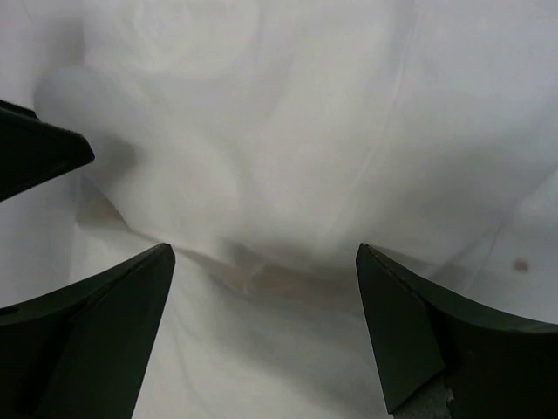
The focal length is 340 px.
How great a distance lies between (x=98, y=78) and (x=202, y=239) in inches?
5.57

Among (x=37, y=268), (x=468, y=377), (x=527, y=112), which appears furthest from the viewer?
(x=37, y=268)

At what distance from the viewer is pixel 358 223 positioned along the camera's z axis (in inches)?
6.83

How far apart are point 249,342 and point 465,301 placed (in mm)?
151

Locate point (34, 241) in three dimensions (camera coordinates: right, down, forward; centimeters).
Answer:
(-21.8, 2.4, 30.0)

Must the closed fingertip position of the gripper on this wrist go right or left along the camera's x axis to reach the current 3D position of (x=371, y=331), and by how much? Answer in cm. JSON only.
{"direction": "right", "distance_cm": 4.1}

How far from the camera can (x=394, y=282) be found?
10.4 cm

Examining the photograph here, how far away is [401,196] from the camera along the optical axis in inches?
6.42

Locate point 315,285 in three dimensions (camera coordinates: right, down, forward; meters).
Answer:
(0.020, 0.039, 0.188)

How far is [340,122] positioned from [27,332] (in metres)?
0.150

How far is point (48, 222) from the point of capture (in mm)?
288

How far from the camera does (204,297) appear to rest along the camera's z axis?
222 millimetres

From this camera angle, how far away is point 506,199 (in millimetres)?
145

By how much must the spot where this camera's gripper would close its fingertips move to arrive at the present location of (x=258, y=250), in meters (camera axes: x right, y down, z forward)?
(-0.006, 0.004, 0.051)

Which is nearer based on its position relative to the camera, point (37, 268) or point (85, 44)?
point (85, 44)

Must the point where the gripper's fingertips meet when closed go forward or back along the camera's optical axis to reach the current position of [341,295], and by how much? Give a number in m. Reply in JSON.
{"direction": "forward", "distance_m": 0.032}

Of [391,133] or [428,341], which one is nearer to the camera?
[428,341]

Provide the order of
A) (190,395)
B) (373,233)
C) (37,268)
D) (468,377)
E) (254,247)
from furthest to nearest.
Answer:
(37,268) > (190,395) > (254,247) > (373,233) > (468,377)

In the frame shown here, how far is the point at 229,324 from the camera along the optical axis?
0.216 metres

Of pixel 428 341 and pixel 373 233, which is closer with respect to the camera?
pixel 428 341

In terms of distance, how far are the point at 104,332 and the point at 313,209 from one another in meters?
0.118

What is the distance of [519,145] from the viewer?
0.141 metres

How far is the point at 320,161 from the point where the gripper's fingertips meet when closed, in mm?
60

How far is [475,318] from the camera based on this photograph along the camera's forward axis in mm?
73

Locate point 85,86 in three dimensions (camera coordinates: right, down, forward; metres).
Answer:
(-0.143, -0.094, 0.249)

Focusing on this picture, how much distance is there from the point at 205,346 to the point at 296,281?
8.5 centimetres

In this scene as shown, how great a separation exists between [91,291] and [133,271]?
20mm
